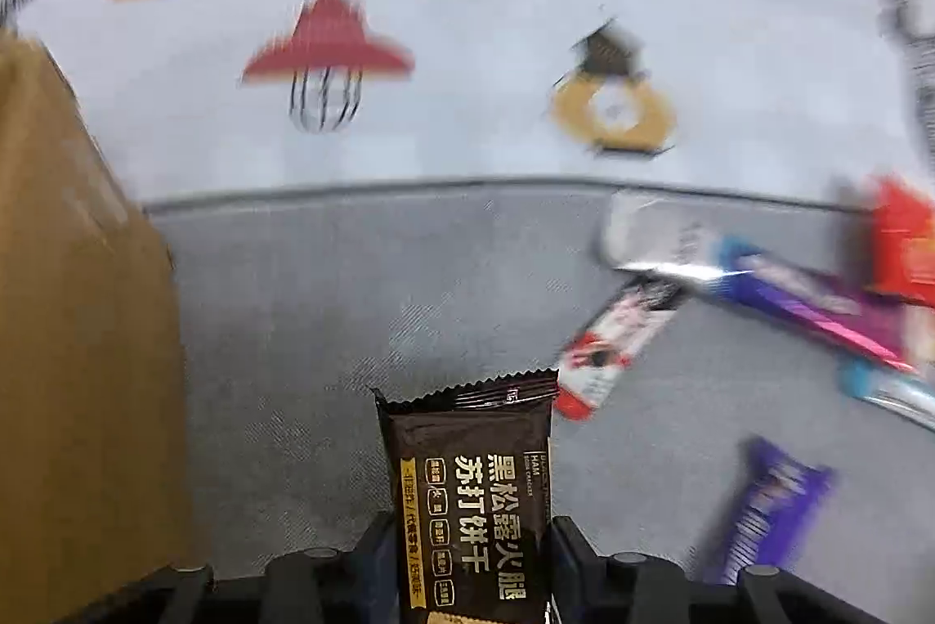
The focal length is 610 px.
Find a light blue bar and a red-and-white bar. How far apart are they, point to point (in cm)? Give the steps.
Light blue bar: at (927, 410), depth: about 22.7 cm
Red-and-white bar: at (617, 344), depth: about 22.6 cm
Difference across the image: about 15.9 cm
Depth difference = 22.7 - 22.6 = 0.1 cm
Straight-line distance = sqrt(difference across the image^2 + depth difference^2) = sqrt(15.9^2 + 0.1^2) = 15.9 cm
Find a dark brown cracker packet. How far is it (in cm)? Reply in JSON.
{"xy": [471, 488], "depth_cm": 14.5}
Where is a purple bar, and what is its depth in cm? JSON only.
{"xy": [772, 513], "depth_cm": 20.1}
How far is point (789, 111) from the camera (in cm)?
26.7
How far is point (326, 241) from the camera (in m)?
0.235
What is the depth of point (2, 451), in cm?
9.2
